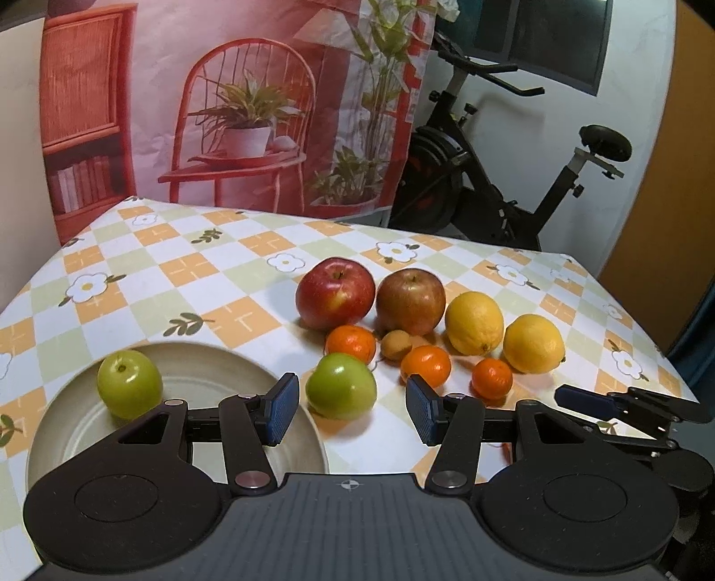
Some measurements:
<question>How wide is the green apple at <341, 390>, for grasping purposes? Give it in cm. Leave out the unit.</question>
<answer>4.6</answer>
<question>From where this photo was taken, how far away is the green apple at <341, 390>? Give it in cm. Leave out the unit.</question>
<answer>20.7</answer>
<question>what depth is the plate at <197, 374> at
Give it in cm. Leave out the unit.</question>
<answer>22.1</answer>
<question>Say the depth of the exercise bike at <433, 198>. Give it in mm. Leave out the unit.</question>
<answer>1354</answer>
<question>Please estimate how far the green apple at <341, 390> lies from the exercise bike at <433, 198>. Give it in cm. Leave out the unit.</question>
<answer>130.0</answer>
